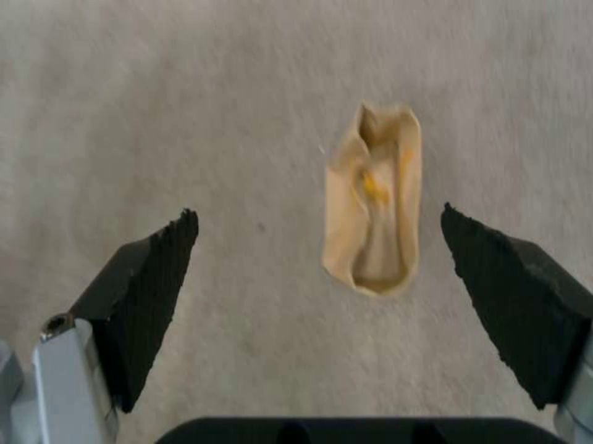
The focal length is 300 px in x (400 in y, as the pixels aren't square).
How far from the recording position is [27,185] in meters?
0.509

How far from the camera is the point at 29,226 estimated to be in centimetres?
49.2

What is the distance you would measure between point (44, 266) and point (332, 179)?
0.462m

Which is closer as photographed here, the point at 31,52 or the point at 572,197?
the point at 572,197

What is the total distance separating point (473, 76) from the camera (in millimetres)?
365

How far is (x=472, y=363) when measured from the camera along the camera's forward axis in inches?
12.25

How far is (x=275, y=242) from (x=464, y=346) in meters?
0.231

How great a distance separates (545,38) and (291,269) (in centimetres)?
36.0

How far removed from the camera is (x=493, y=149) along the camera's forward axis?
344mm

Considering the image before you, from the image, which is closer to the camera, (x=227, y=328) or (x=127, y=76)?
(x=227, y=328)

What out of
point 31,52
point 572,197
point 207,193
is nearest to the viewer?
point 572,197

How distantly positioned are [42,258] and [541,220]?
68.3 cm

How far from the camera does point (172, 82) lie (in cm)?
47.8

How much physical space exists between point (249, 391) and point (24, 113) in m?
0.563

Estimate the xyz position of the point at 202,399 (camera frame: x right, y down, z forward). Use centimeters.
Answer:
(-12.0, 17.1, 37.2)

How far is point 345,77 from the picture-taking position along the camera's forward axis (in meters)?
0.406

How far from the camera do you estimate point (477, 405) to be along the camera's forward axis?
0.304m

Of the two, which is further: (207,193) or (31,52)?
(31,52)

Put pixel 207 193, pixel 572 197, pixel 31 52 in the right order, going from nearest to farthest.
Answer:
pixel 572 197, pixel 207 193, pixel 31 52

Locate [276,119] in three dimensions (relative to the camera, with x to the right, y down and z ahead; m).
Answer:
(-0.031, -0.103, 0.420)

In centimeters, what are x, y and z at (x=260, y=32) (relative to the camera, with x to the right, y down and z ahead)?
(-5.8, -21.0, 45.4)

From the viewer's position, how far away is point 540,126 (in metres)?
0.337

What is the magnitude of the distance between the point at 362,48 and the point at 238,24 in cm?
19.7
